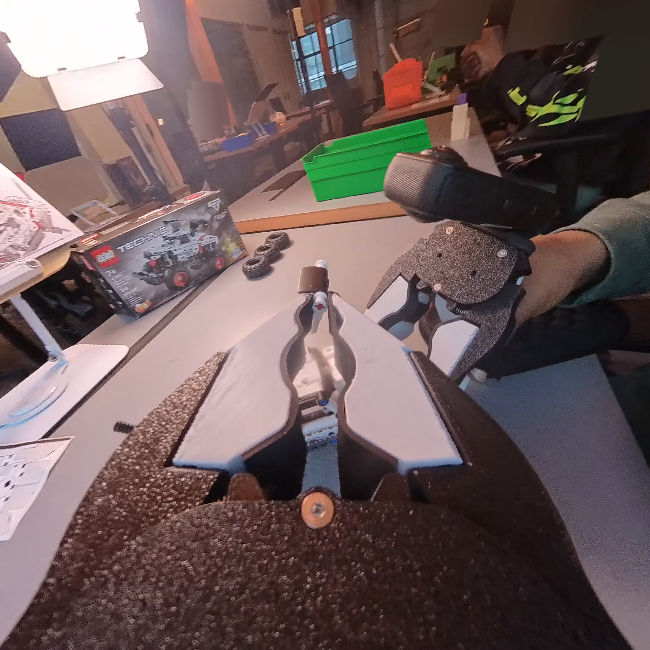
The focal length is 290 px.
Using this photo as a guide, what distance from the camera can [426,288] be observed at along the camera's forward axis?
0.220 meters

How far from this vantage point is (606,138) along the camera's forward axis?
2.244ft

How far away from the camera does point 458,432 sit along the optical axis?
2.76 inches

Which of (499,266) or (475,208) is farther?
(499,266)

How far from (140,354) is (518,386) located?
1.649 ft

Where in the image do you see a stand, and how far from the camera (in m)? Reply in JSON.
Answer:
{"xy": [36, 326], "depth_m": 0.426}

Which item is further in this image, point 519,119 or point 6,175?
point 519,119

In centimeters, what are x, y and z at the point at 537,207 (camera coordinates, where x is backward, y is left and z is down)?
(-16.9, -12.5, -6.8)

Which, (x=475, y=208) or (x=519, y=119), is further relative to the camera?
(x=519, y=119)

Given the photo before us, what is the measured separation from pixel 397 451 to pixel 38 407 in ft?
1.747

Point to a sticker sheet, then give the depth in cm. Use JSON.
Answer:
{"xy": [12, 483], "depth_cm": 30.9}

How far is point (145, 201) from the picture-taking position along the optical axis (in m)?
1.924

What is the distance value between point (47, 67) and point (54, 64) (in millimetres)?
11

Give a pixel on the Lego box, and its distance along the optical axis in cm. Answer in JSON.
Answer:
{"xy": [161, 256], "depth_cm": 54.3}

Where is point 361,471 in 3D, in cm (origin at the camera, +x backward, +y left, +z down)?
(-7.3, -0.9, 3.7)

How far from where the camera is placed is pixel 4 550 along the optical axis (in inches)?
10.13

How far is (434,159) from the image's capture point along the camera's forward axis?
13.2 centimetres

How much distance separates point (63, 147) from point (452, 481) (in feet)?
7.225

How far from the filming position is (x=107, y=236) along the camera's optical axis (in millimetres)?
501

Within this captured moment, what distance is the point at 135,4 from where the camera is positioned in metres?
0.489
